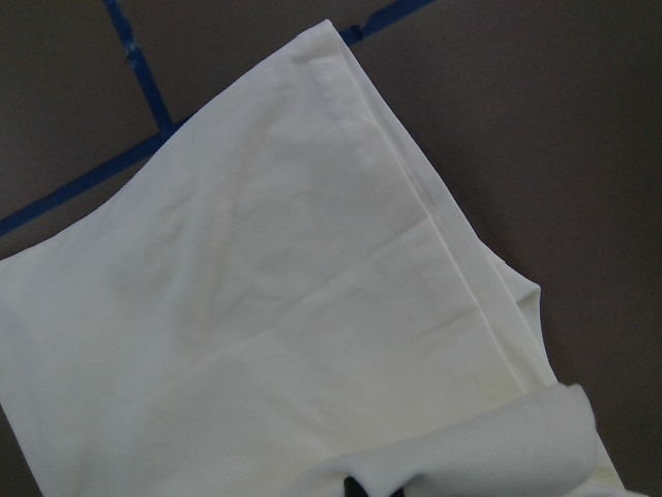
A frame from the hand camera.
[request] Can you tell how far point <220, 422> is from the camera? Roughly is fine.
[reply] About 29 cm
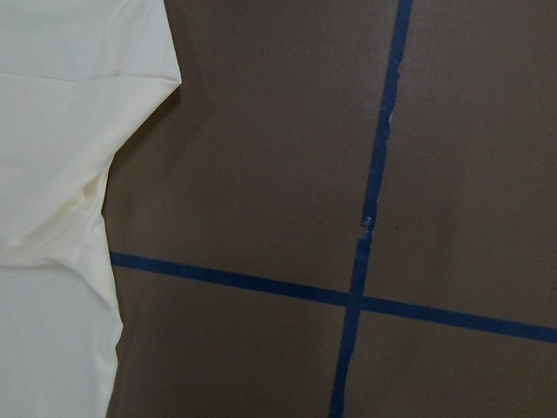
[request] Can you tell how far point <372, 313> is from the camera? Roughly is fine.
[reply] About 29 cm
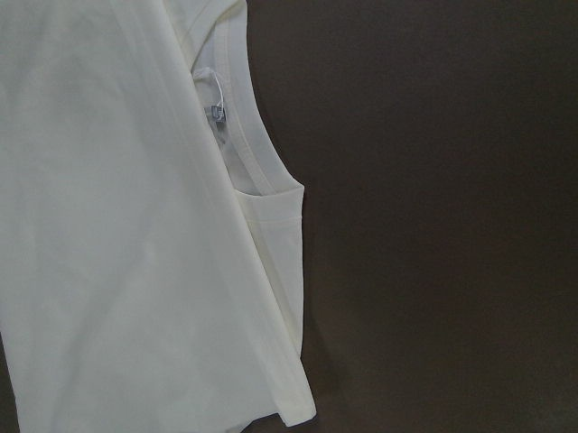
[request] Can you tell how far point <33, 142> is from the camera? Roughly is fine.
[reply] About 41 cm
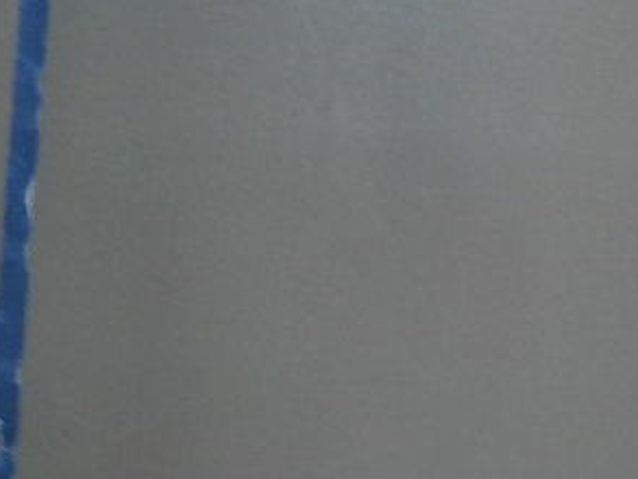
[request] Can you tell how far point <234, 392> is from the camera? Roughly is fine.
[reply] About 33 cm
